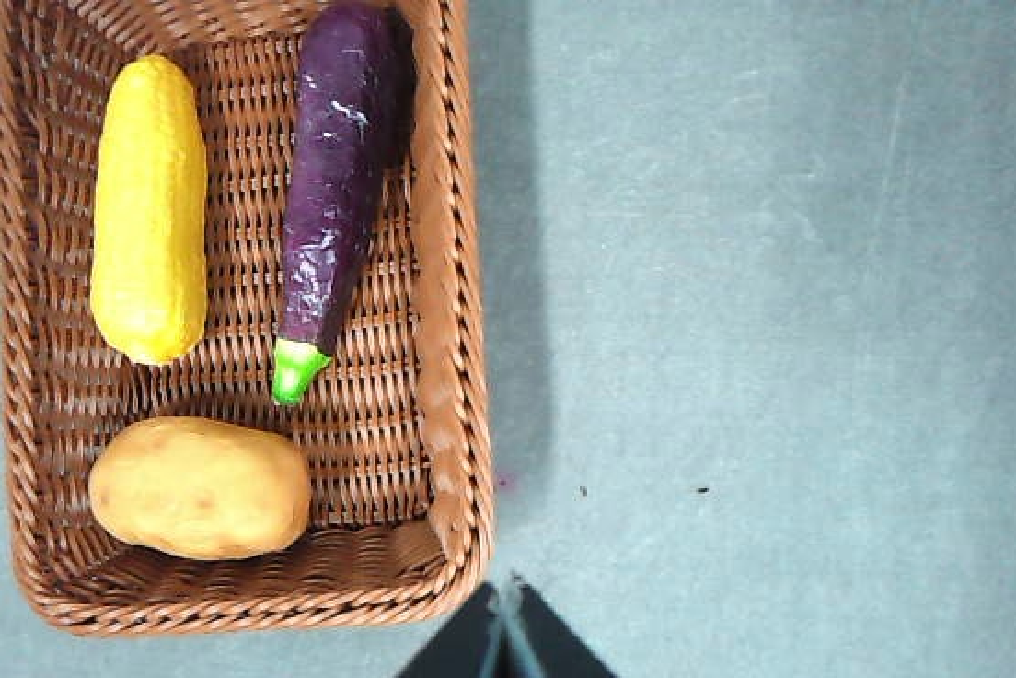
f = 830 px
How long does the yellow corn near (151, 207) measure from end to end? Tell me briefly. -> Looks like 13.2cm.
Quick check: width of the tan potato near (197, 487)? Tell me briefly. -> Approximately 5.6cm.
Need the tan potato near (197, 487)'s length. Tell me briefly. -> 8.6cm.
